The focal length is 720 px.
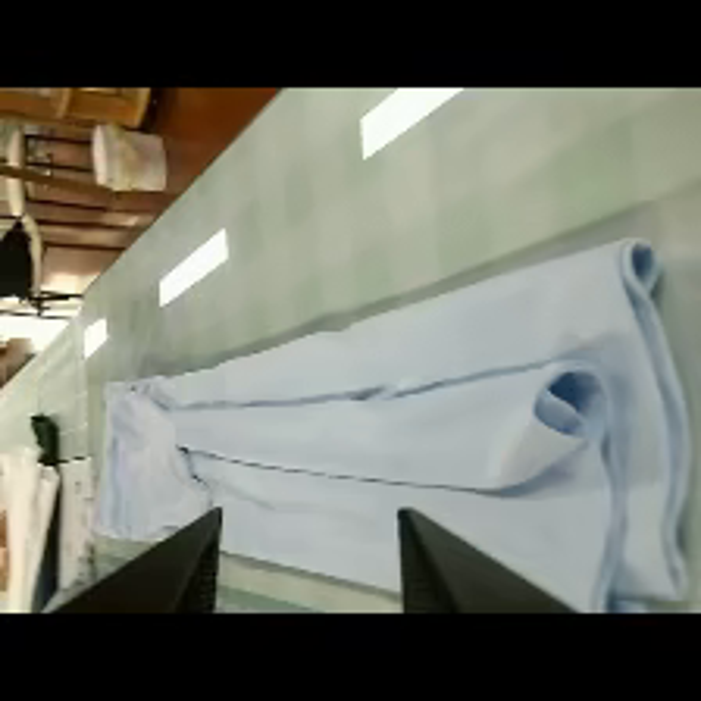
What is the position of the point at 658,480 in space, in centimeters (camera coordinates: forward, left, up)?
(28.0, -13.8, -3.5)

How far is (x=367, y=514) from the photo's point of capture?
0.44m

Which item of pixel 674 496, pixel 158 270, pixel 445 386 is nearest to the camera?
pixel 674 496

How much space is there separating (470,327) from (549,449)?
0.245 ft

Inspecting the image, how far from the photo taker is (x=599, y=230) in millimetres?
294

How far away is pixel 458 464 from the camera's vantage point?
373 millimetres

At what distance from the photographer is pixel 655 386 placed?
0.28 meters

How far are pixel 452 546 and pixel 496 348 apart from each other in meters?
0.20

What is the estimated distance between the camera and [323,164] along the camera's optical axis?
467 millimetres

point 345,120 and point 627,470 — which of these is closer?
point 627,470

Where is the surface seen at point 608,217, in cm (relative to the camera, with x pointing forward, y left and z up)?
(29.0, -12.3, 6.9)

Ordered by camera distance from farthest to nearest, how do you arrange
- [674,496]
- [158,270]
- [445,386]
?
[158,270] → [445,386] → [674,496]

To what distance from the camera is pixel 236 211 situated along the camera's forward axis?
57.8 centimetres

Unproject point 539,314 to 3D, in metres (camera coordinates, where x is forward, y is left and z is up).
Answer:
(0.324, -0.106, 0.034)

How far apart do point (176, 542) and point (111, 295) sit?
29.70 inches

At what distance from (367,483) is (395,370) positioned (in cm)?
7.6

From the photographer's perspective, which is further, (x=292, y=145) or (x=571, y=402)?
(x=292, y=145)

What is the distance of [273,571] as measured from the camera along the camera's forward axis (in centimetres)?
55.1

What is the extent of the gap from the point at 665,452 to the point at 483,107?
7.13 inches

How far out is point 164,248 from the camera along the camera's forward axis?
71.8 cm

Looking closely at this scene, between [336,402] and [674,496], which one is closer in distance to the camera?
[674,496]

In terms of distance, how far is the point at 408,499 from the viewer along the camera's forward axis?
41.0cm

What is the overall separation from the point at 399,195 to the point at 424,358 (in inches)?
3.68
